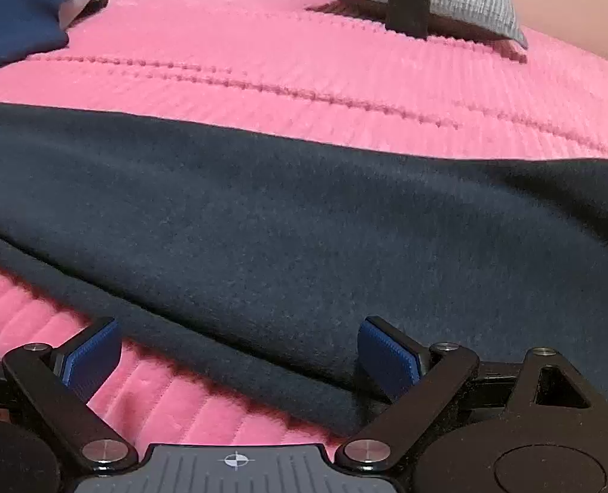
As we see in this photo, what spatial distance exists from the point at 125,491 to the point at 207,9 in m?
0.735

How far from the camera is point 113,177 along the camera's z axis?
0.233m

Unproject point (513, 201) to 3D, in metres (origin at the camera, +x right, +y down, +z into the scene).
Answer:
(0.117, -0.022, 0.226)

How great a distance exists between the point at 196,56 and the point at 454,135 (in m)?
0.288

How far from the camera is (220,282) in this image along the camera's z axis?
0.594ft

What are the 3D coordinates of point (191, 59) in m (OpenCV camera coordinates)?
(-0.116, -0.201, 0.439)

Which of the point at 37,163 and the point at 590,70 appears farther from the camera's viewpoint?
the point at 590,70

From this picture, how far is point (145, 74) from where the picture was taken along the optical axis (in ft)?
1.339

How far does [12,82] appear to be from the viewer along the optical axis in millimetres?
392

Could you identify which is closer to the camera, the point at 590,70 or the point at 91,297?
the point at 91,297

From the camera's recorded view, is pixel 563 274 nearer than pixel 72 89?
Yes

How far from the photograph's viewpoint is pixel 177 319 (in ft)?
0.565

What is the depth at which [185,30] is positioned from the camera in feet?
1.762

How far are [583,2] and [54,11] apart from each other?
1.338 m

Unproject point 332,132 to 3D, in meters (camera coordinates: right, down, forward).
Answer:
(0.024, -0.087, 0.339)

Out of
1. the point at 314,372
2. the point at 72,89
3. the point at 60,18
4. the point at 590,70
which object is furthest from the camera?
the point at 590,70

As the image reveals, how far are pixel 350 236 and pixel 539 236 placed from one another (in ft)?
0.333

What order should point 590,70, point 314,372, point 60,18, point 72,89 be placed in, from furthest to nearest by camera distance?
1. point 590,70
2. point 60,18
3. point 72,89
4. point 314,372

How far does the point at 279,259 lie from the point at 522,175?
149 millimetres

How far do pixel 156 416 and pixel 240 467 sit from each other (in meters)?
0.104

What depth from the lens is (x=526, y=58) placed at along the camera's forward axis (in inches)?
26.07

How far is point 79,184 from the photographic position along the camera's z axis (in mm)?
229

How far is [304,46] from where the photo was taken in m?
0.515
